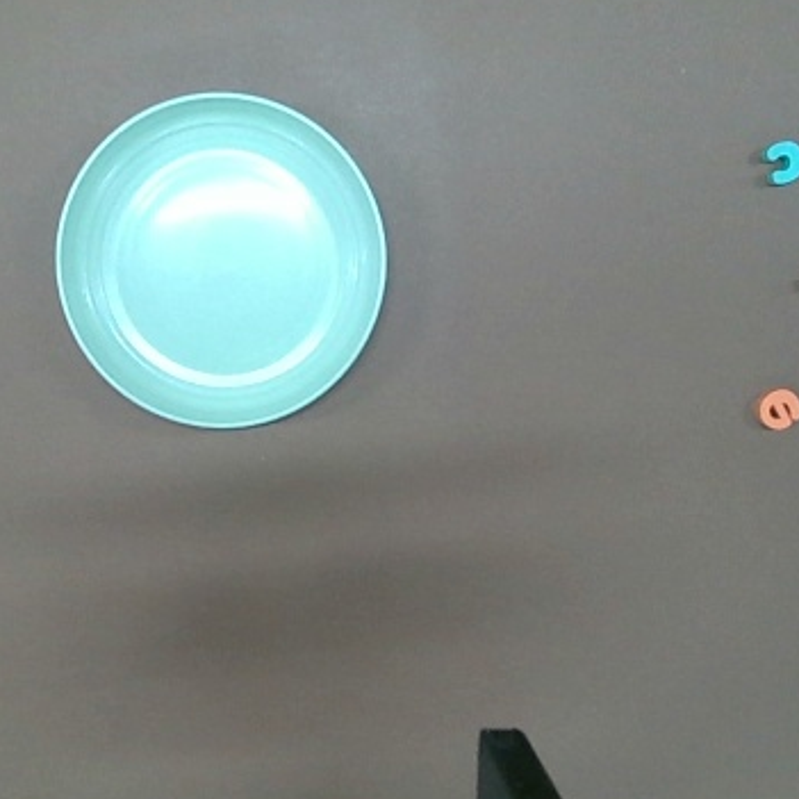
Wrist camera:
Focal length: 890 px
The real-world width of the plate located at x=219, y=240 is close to 7.7 in.
